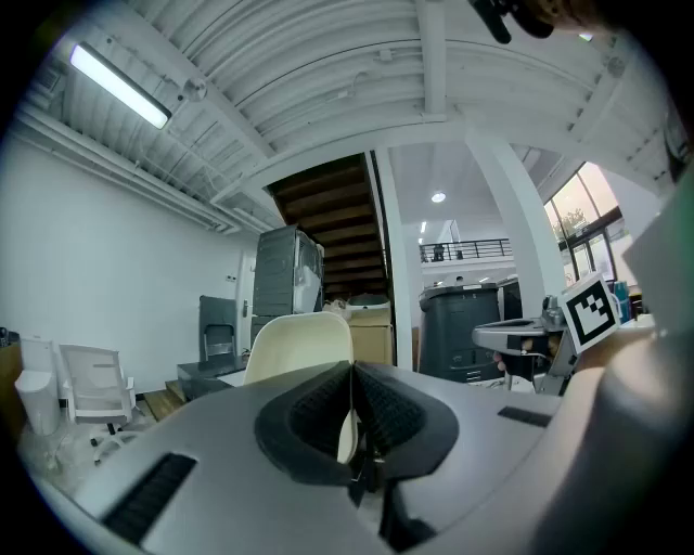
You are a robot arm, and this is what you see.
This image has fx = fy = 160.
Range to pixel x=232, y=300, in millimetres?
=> The depth is 2431 millimetres.
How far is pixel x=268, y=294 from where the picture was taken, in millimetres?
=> Pixel x=268, y=294 sits about 1391 millimetres away.
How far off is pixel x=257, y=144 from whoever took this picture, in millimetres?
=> Somewhere near 1225 millimetres.
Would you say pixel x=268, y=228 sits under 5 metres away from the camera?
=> yes
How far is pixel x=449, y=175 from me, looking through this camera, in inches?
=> About 129.9 inches.
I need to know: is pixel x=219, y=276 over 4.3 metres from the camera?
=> no
